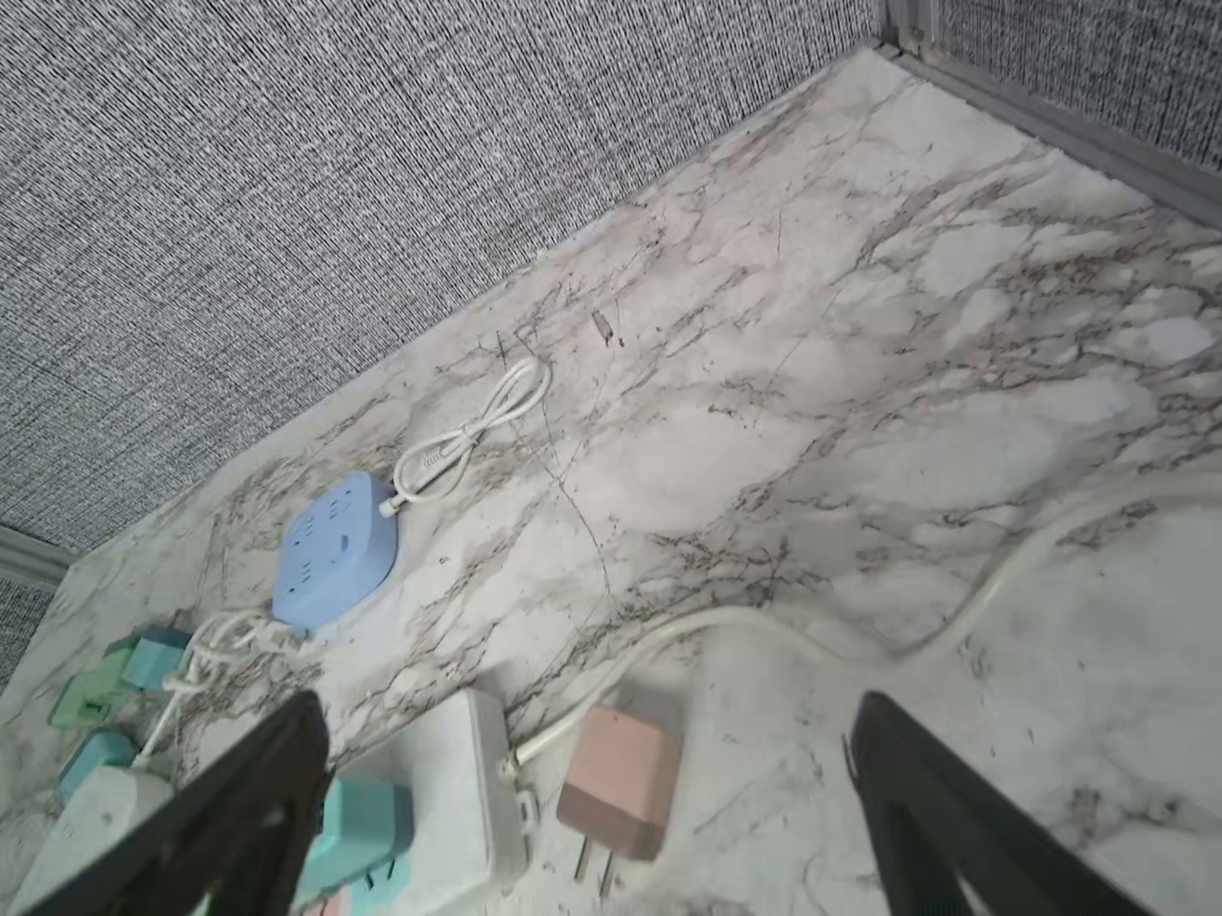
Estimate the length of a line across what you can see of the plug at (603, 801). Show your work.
Real size ≈ 4.7 cm
Opposite edges: (562, 788), (667, 822)
Size in pixels = sqrt((667 - 562)^2 + (822 - 788)^2) = 110 px
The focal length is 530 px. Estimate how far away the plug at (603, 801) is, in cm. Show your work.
Distance = focal length * real size / size in pixels = 530 * 4.7 / 110 = 22.6 cm
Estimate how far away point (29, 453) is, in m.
0.62
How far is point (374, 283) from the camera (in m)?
0.54
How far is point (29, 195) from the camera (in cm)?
44.8
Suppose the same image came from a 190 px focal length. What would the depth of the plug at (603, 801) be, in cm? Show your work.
Distance = focal length * real size / size in pixels = 190 * 4.7 / 110 = 8.1 cm
